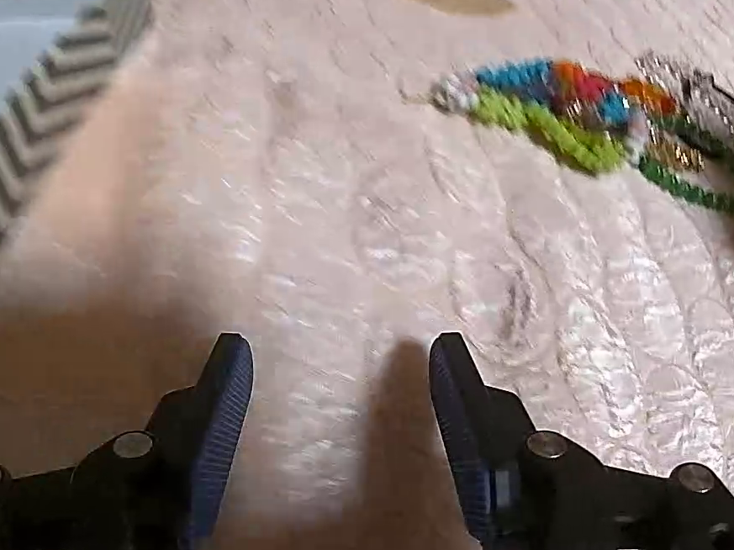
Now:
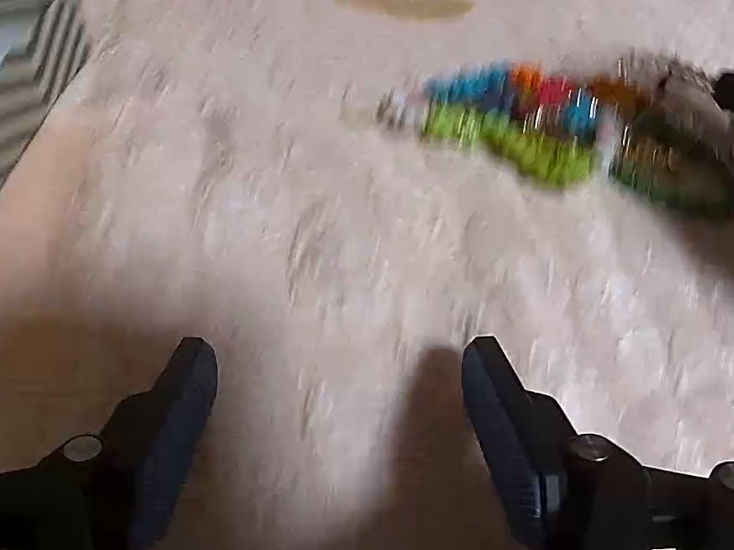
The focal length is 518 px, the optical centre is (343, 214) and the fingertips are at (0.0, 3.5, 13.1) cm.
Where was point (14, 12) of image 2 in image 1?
out of view
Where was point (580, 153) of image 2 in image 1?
[612, 144]
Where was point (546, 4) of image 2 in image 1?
[582, 9]
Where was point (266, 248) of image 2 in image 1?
[331, 205]
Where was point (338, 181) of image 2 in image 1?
[395, 152]
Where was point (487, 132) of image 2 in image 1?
[529, 119]
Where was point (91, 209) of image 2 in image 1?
[161, 163]
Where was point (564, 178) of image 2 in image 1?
[598, 165]
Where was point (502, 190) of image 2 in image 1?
[543, 171]
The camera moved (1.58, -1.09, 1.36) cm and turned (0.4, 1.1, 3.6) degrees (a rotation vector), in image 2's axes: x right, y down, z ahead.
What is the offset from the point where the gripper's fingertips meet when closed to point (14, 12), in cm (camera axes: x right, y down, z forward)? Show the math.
Same point in image 1: out of view, so can't triangulate
Depth by eye ≈ 18.9 cm
Right of the camera ≈ -15.0 cm
Down from the camera ≈ -9.3 cm
Offset = (right, down, depth) - fingertips = (-15.0, -9.3, 18.9) - (0.0, 3.5, 13.1) = (-15.0, -12.8, 5.8) cm
Between the fingers? no
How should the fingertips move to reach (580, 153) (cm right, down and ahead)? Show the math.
Same point in image 1: (612, 144)
Lens distortion: too large to triangulate
Depth by eye ≈ 16.4 cm
Right of the camera ≈ 8.1 cm
Down from the camera ≈ -2.1 cm
Offset = (right, down, depth) - fingertips = (8.1, -2.1, 16.4) - (0.0, 3.5, 13.1) = (8.1, -5.6, 3.3) cm
Between the fingers? no
